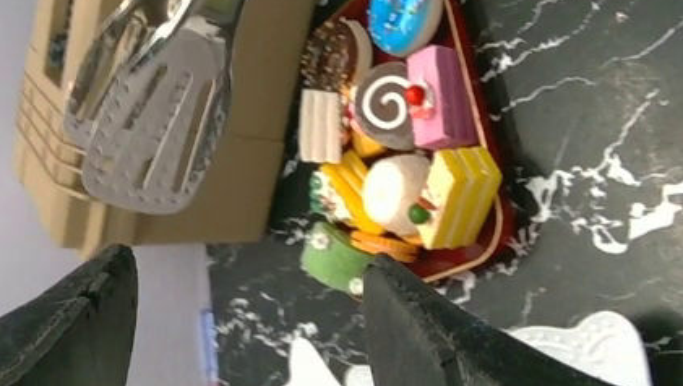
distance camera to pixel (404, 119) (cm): 49
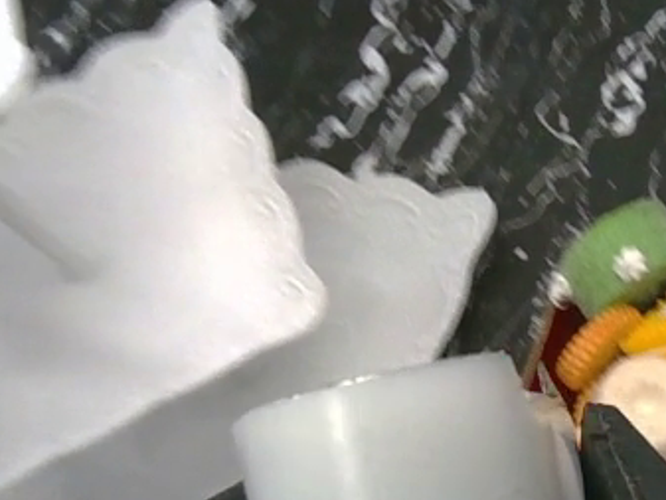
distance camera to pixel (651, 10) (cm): 51
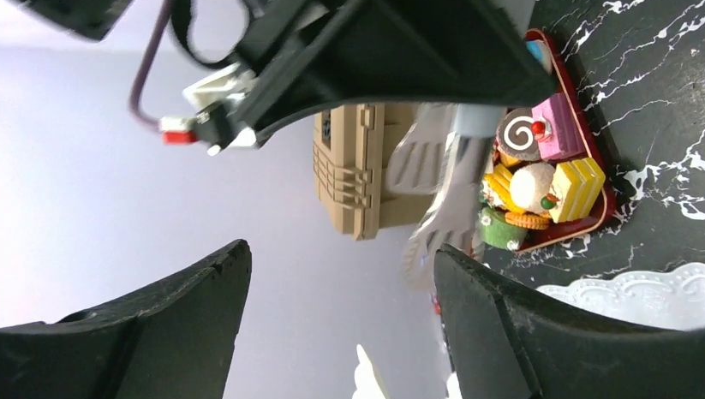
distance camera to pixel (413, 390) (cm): 71
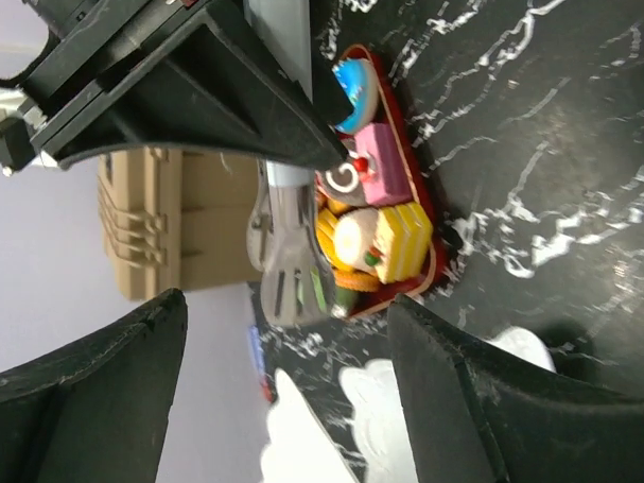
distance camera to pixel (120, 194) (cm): 49
